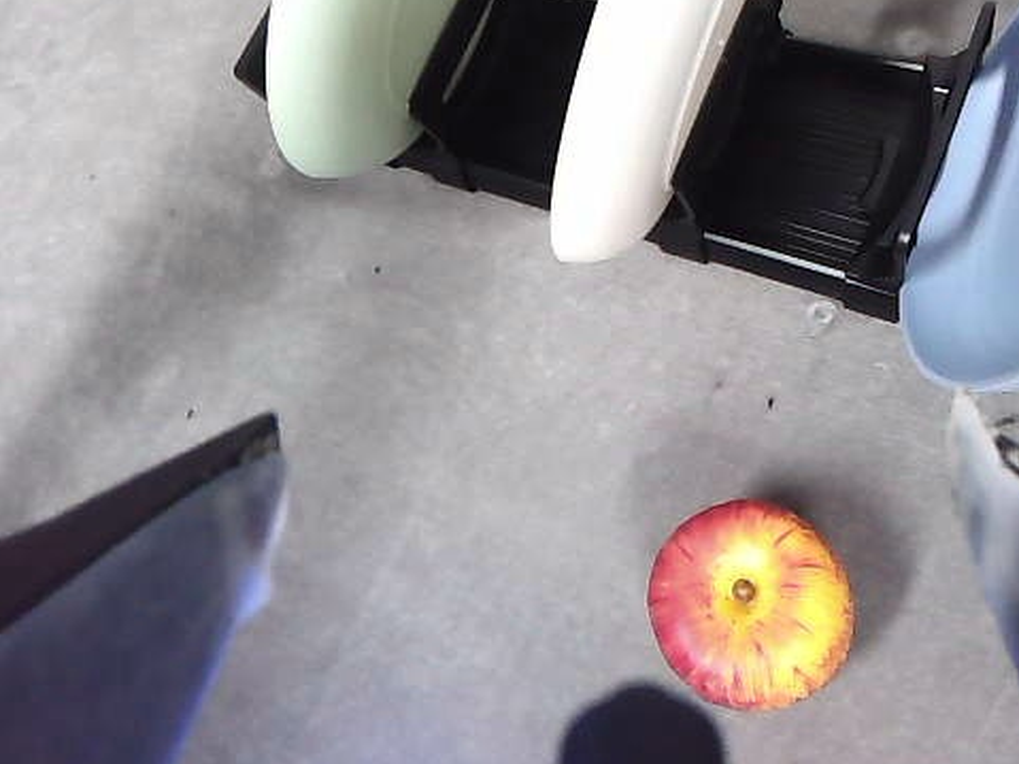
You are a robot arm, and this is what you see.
[INFO] object width the apple (cm): 6.8
[INFO] measured depth of the apple (cm): 32.5
